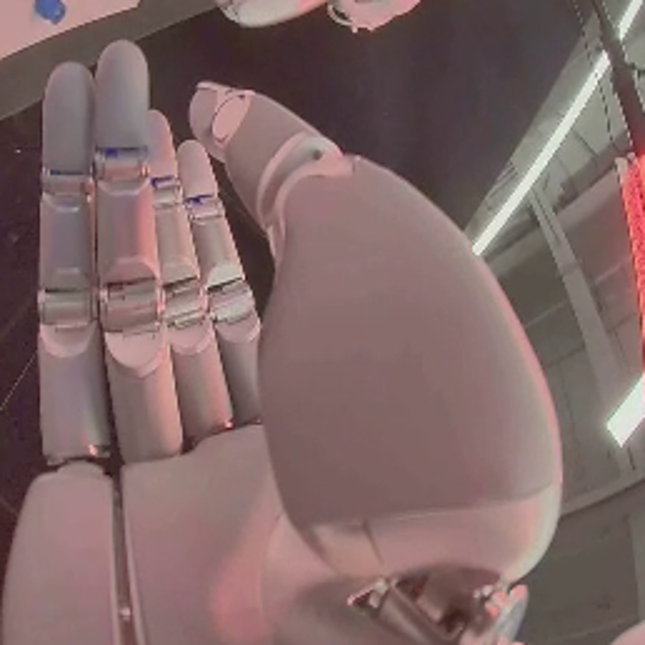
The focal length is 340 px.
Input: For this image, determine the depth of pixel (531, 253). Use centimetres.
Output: 237.5 cm
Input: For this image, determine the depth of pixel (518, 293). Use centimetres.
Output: 234.9 cm
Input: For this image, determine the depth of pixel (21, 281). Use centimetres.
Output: 55.6 cm
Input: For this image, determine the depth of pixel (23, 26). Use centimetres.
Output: 15.1 cm
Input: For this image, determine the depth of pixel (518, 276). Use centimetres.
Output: 240.9 cm
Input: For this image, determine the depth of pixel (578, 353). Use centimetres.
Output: 193.6 cm
